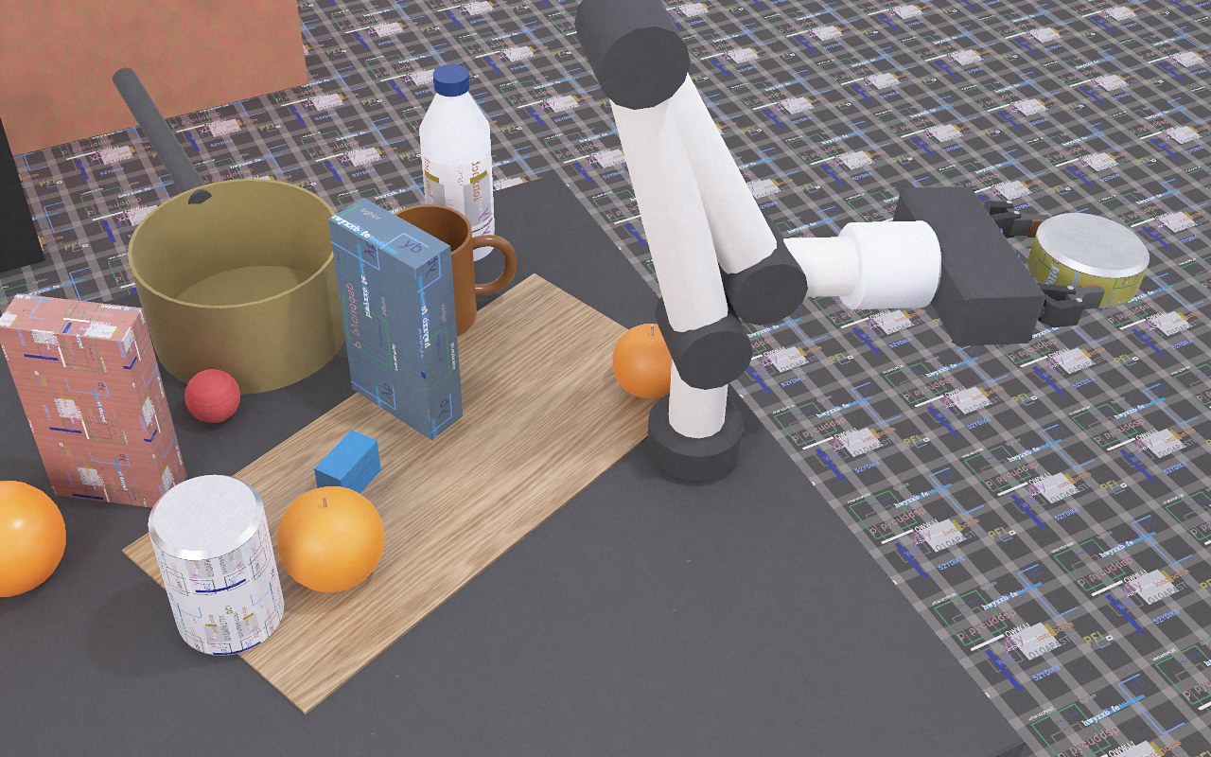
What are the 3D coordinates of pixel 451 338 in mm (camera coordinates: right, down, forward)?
(-117, -31, 1126)

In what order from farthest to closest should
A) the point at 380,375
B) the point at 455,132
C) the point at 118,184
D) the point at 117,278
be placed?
the point at 118,184 > the point at 117,278 > the point at 455,132 > the point at 380,375

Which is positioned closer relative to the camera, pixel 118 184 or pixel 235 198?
pixel 235 198

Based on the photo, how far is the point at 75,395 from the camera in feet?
3.422

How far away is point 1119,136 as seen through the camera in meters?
3.085

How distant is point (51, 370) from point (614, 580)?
0.423 metres

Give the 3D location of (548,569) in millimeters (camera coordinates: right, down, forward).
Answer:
(-42, 139, 1080)

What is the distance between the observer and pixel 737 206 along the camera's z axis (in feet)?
3.280

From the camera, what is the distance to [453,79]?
122.9 cm

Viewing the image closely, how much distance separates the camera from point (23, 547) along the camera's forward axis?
3.325 feet

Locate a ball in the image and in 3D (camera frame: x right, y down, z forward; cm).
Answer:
(212, 396), at (-30.7, 1.4, 115.5)

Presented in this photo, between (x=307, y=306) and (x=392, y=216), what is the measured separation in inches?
5.24

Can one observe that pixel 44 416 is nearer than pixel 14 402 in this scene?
Yes

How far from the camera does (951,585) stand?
87.09 inches

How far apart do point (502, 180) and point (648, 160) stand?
203.2cm

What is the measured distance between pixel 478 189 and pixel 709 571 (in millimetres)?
414

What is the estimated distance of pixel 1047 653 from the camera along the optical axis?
212.4cm

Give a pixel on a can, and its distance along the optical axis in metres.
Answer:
(218, 564), 0.949 metres

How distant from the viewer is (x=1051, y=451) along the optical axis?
241.7cm
